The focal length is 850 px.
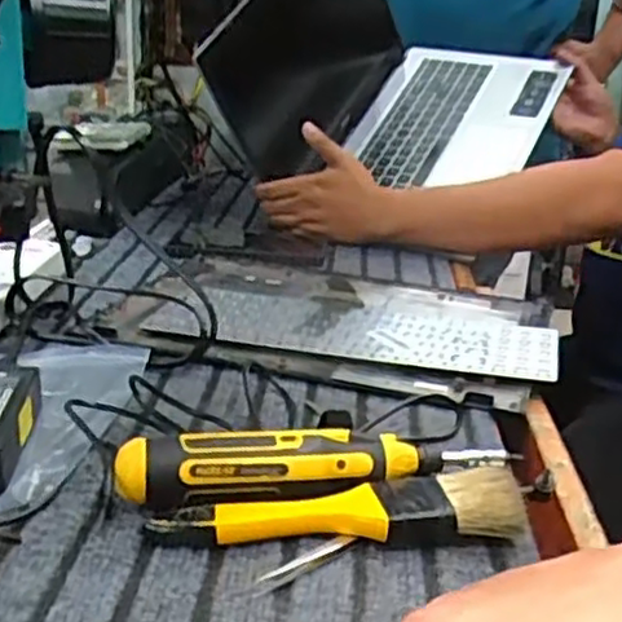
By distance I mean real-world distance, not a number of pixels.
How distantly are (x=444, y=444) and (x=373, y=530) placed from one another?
130 mm

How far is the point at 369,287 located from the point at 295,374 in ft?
0.658

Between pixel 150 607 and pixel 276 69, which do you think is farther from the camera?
pixel 276 69

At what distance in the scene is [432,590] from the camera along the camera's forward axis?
40.6 centimetres

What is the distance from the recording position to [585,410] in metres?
1.064

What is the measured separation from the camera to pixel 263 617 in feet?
1.258

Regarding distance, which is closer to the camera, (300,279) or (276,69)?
(300,279)

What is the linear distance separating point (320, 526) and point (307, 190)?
1.974 ft

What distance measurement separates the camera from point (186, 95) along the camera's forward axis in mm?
1327

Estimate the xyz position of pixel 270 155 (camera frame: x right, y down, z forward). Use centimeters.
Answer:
(-4.6, -17.9, 99.6)

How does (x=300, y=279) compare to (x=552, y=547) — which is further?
(x=300, y=279)

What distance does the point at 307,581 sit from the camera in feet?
1.331

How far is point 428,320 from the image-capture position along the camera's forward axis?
2.389ft

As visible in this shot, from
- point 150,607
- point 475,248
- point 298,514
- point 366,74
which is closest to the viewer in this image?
point 150,607

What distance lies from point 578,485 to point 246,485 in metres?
0.200

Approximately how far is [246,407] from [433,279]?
369 mm

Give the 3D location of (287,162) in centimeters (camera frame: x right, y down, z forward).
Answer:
(-2.6, -17.1, 98.8)

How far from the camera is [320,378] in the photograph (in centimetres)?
62.5

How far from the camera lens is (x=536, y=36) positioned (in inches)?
63.18

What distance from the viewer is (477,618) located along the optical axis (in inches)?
9.49

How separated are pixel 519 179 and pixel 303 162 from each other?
0.819 feet

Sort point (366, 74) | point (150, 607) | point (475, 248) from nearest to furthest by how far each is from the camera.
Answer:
point (150, 607) < point (475, 248) < point (366, 74)

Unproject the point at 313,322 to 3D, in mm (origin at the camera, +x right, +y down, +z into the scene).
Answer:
(2, 10, 705)
